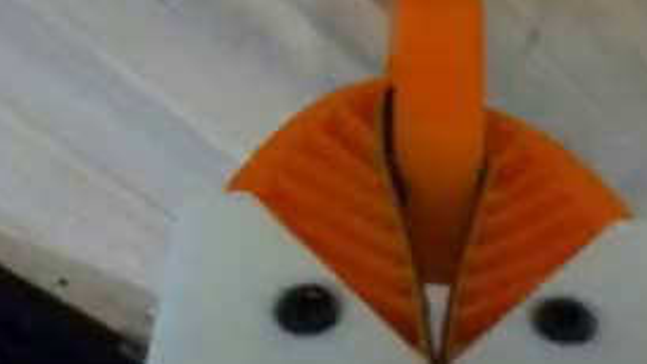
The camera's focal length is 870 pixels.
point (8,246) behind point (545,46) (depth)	7 cm.
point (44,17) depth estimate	27 cm.
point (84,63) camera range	28 cm.
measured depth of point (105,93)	28 cm.
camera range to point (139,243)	32 cm.
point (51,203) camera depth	31 cm.
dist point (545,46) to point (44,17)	15 cm.
